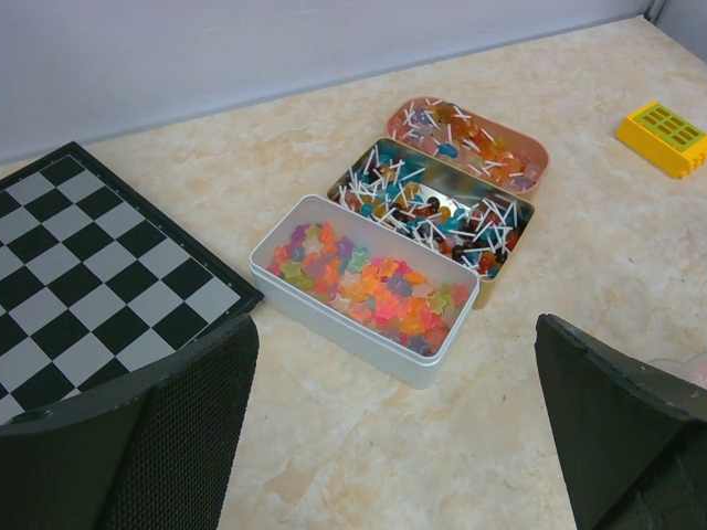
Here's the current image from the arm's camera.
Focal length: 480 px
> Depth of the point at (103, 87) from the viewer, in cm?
About 58.4 centimeters.
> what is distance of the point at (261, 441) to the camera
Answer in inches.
It's 15.6 inches away.
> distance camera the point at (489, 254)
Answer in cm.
It's 47.4 centimeters away.
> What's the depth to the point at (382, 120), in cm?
About 62.1 centimeters from the camera.
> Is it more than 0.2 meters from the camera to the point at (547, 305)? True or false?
true
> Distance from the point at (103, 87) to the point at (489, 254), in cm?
It comes to 48.6 centimeters.
